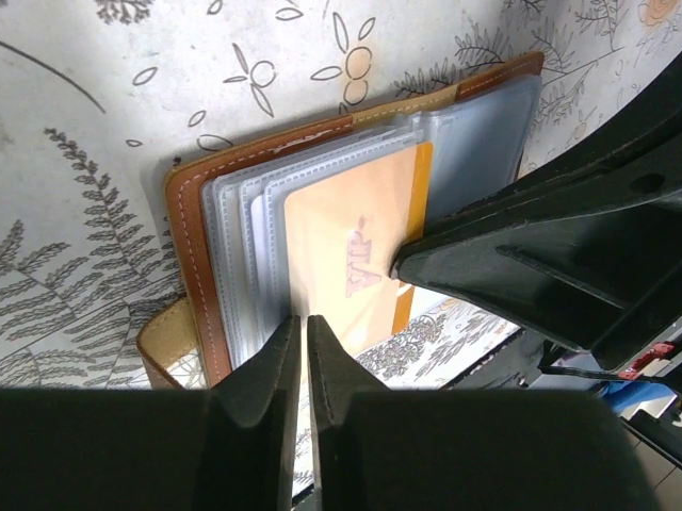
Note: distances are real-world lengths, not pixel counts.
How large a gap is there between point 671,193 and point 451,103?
7.0 centimetres

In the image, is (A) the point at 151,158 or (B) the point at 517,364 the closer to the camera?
(A) the point at 151,158

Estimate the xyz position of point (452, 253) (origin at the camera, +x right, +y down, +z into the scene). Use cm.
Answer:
(3.8, 0.0, 16.1)

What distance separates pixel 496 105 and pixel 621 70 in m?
0.121

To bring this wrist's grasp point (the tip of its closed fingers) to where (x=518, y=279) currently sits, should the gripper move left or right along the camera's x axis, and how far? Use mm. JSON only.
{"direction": "right", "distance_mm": 76}

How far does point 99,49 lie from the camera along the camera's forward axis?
0.087 metres

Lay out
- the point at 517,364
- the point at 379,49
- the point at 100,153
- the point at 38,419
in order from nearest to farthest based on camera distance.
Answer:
1. the point at 38,419
2. the point at 100,153
3. the point at 379,49
4. the point at 517,364

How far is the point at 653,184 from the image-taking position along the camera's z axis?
0.463 ft

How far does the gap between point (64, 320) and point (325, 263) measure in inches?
2.99

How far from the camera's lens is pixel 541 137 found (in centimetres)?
22.4

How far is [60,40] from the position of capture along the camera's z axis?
8.2 centimetres

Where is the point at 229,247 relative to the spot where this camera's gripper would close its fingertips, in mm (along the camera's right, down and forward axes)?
(-19, -23, -25)

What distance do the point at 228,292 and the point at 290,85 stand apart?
0.197 ft

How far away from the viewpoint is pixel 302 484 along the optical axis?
0.837 ft

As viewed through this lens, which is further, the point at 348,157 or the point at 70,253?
the point at 348,157

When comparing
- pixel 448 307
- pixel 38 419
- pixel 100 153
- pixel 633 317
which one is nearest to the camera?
pixel 38 419

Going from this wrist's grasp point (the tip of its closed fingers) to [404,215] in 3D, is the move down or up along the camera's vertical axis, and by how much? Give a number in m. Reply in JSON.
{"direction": "up", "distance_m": 0.034}

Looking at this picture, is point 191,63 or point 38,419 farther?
point 191,63

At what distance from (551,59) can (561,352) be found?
1.020 feet

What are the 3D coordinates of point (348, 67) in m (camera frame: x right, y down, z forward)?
(0.002, -0.053, 0.129)

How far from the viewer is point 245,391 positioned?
82 mm

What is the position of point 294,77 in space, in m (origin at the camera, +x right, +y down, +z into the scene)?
(-0.012, -0.046, 0.119)

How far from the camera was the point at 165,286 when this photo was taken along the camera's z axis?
12.6 cm

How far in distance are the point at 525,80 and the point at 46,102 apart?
158mm

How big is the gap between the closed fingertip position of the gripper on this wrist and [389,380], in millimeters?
126

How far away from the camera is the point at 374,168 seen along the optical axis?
0.142 metres

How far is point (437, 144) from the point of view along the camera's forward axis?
0.516ft
